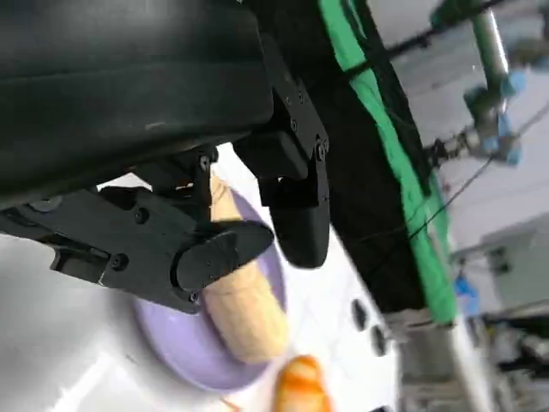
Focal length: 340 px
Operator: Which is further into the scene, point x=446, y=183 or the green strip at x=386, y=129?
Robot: Point x=446, y=183
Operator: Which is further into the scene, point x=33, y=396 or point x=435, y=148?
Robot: Point x=435, y=148
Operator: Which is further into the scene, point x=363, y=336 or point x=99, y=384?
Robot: Point x=363, y=336
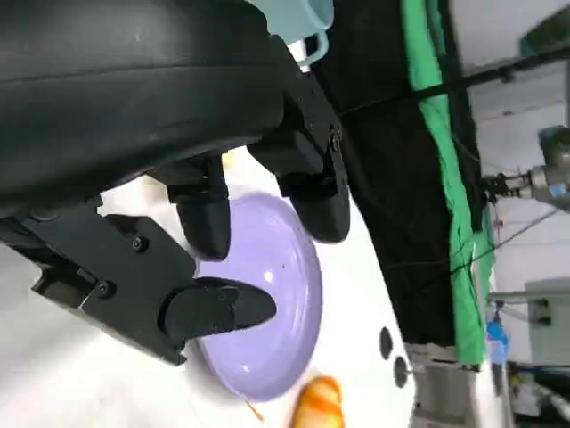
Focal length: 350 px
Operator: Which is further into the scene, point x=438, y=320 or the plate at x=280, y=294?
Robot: Point x=438, y=320
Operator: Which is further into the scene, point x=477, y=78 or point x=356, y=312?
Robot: Point x=477, y=78
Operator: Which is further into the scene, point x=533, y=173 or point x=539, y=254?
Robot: Point x=539, y=254
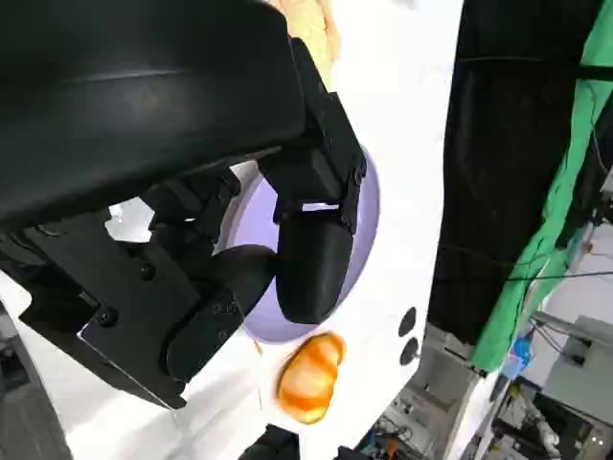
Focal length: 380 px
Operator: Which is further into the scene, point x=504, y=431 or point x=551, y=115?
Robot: Point x=504, y=431
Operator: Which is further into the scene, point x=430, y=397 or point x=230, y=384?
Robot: Point x=430, y=397
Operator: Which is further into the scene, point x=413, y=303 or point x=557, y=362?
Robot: Point x=557, y=362
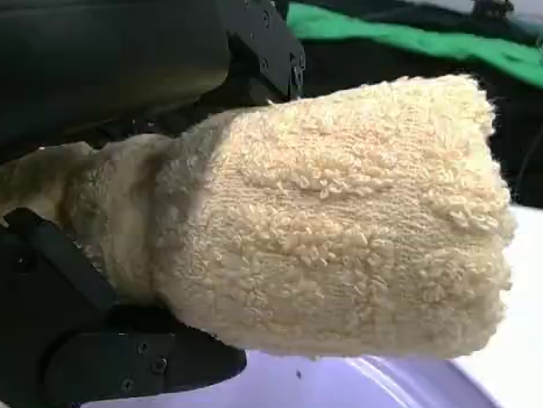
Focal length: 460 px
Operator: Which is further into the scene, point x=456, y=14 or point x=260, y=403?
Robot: Point x=456, y=14
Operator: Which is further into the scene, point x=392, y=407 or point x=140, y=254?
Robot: Point x=392, y=407
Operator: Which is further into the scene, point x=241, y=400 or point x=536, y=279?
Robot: Point x=536, y=279
